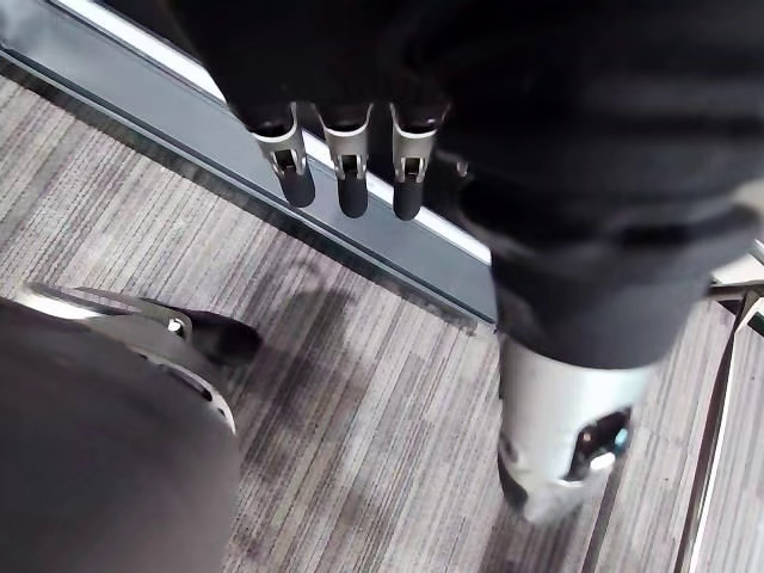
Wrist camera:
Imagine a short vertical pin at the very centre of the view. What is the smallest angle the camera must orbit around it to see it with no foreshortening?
74°.
